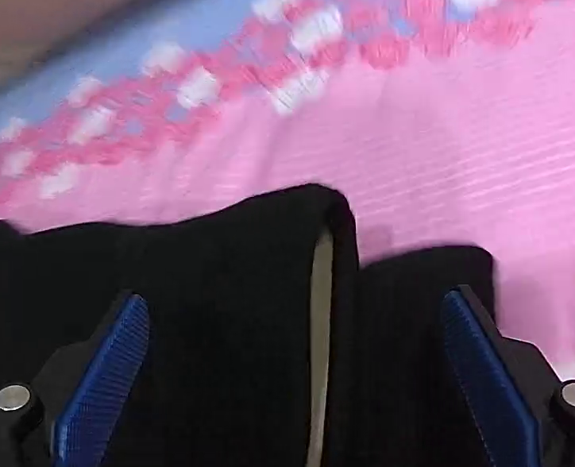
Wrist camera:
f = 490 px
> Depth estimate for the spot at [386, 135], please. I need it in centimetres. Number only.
22.2
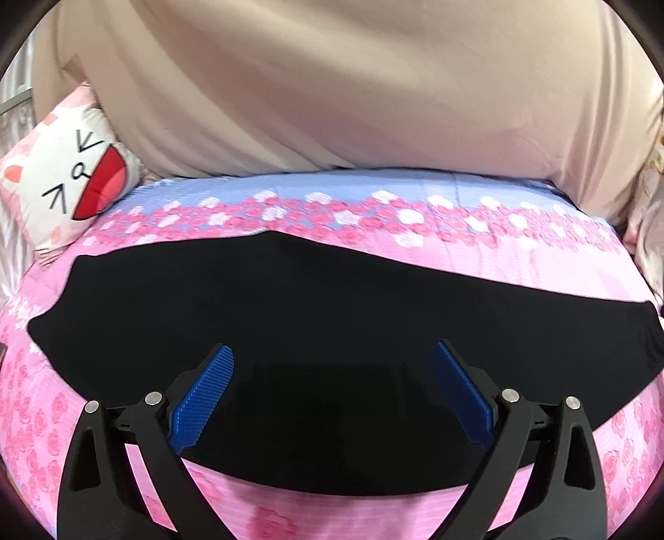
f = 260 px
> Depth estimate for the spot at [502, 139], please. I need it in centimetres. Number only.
30.8
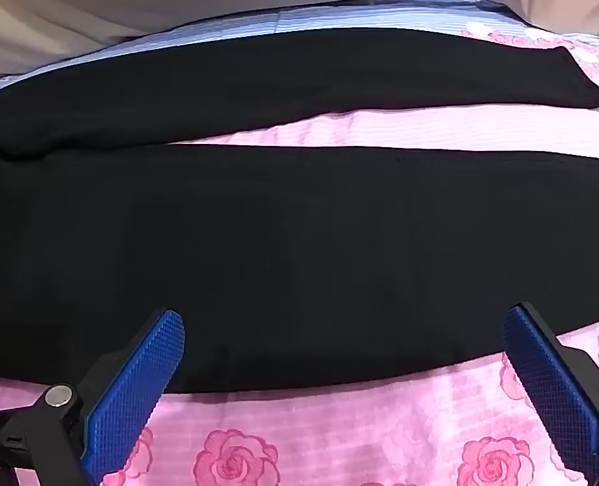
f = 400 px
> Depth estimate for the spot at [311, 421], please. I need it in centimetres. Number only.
17.5
